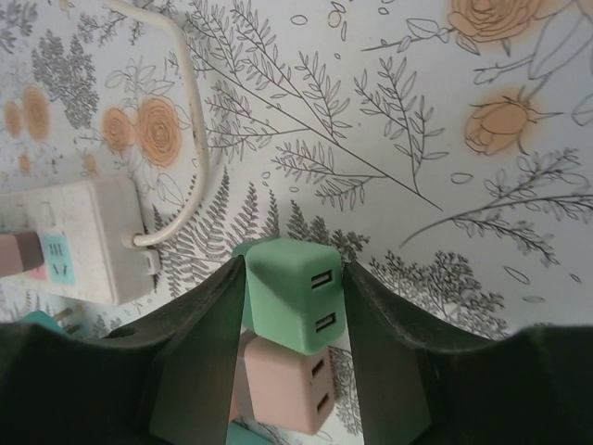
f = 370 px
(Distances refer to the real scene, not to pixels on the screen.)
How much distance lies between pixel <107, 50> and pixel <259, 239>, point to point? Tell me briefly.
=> Estimated: 15.4 centimeters.
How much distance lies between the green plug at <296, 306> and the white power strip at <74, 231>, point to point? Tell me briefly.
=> Estimated: 16.7 centimeters.
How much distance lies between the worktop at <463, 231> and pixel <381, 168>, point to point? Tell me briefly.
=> Estimated: 3.9 centimeters.
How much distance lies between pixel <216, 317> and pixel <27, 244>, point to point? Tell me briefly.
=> Estimated: 22.6 centimeters.
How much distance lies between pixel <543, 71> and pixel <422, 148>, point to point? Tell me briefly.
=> Estimated: 4.2 centimeters.
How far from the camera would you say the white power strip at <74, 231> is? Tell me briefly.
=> It's roughly 22.5 centimeters from the lens.
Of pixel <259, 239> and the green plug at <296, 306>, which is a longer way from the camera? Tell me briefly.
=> It's pixel <259, 239>.
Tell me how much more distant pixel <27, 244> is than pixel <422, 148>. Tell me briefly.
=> Pixel <27, 244> sits 11.5 centimeters further back.
